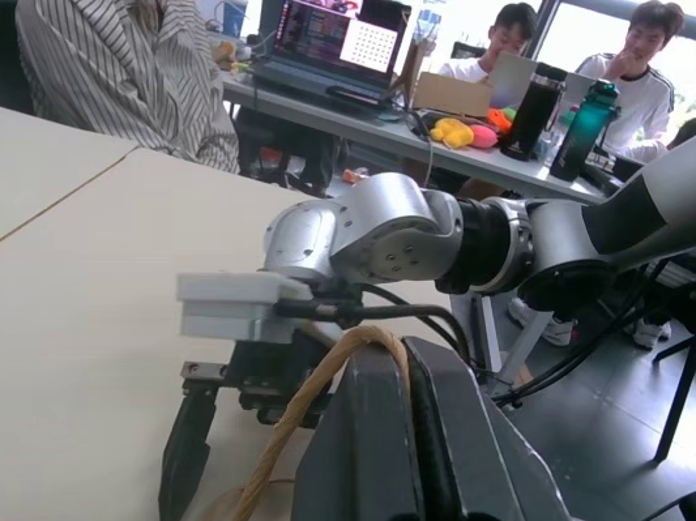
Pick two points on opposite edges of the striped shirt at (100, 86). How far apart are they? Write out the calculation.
Real size ≈ 37.0 cm
Edge pixels: (30, 86), (221, 86)
Apparent size = 221 − 30 = 191 px
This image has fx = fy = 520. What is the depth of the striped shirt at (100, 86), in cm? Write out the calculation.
Depth = focal length × real size ÷ apparent size = 520 × 37.0 ÷ 191 = 100.7 cm
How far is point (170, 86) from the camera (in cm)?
94.2
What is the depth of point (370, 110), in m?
1.168
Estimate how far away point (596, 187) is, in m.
1.164
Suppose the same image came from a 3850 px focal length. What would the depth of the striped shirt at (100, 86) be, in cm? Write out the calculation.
Depth = focal length × real size ÷ apparent size = 3850 × 37.0 ÷ 191 = 745.8 cm
